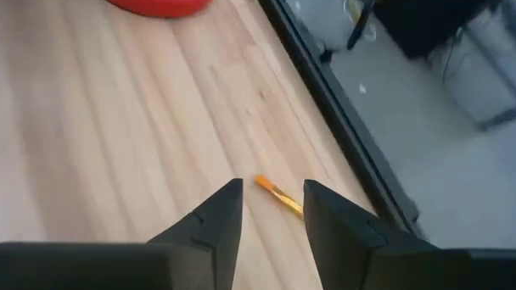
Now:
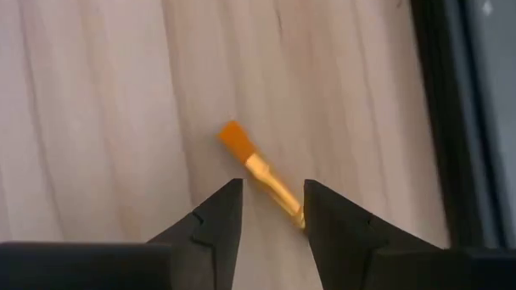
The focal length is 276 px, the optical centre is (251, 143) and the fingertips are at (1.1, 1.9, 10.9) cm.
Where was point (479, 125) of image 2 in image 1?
[364, 151]
